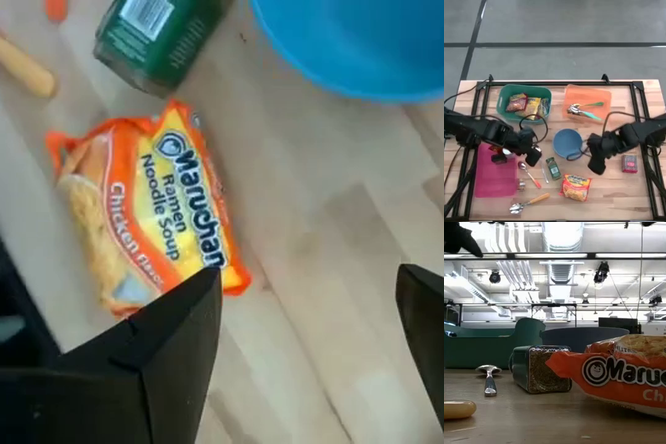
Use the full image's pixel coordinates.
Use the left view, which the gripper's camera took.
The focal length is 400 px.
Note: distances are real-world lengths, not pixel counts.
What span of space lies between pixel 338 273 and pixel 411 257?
4.8cm

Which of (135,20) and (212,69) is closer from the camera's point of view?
(135,20)

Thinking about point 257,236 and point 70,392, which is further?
point 257,236

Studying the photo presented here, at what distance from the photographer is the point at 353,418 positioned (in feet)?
0.871

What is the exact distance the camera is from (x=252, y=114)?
0.271 m

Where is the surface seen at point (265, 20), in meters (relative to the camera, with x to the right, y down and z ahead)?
(0.022, -0.098, 0.194)

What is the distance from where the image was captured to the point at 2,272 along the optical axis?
0.358 m

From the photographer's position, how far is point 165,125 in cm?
26.5

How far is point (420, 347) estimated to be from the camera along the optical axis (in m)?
0.089

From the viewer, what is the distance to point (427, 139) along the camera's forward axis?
0.760ft

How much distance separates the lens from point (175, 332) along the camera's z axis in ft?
0.235

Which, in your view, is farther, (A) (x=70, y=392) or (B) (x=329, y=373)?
(B) (x=329, y=373)

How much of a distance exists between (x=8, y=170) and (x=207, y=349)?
315 mm

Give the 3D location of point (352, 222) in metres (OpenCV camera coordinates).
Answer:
(0.085, 0.000, 0.254)

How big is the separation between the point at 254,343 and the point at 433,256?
0.136m

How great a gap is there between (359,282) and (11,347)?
29.0cm

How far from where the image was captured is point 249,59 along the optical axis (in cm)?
26.8
